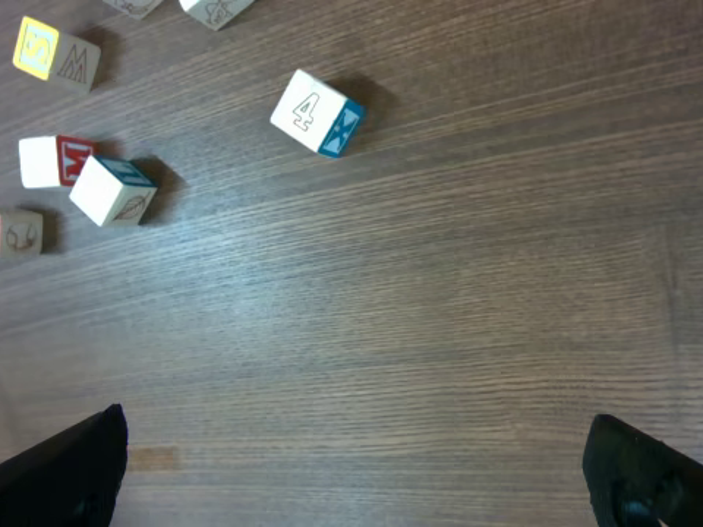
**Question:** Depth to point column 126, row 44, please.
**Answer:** Estimated at 293 mm.

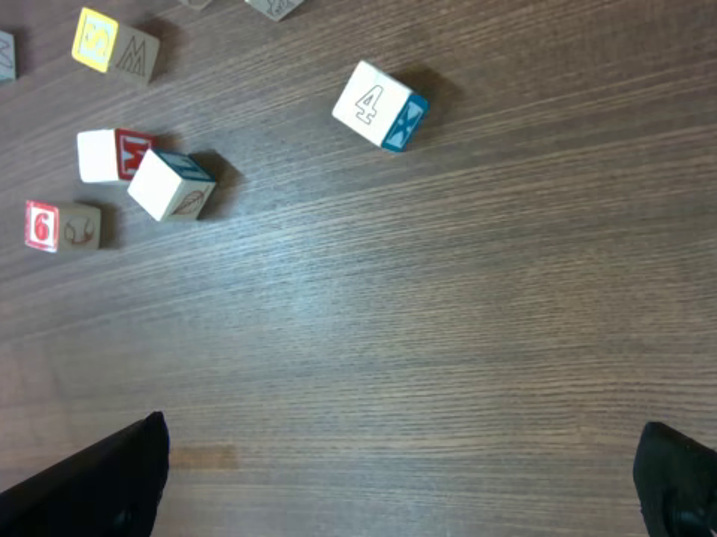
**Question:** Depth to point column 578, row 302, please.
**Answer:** Estimated at 226 mm.

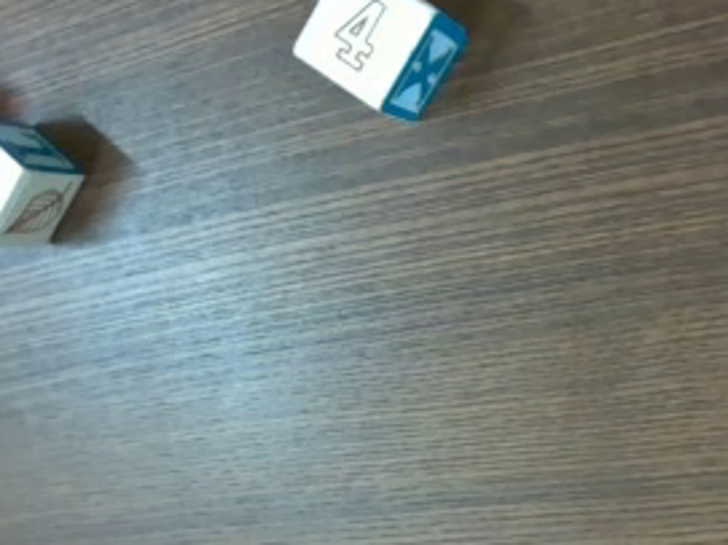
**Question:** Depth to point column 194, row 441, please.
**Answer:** Estimated at 293 mm.

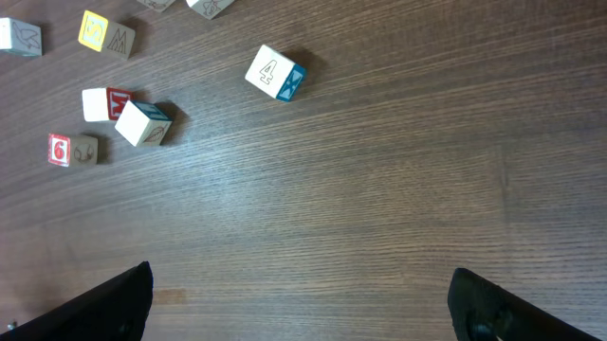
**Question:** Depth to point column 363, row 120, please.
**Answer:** Estimated at 242 mm.

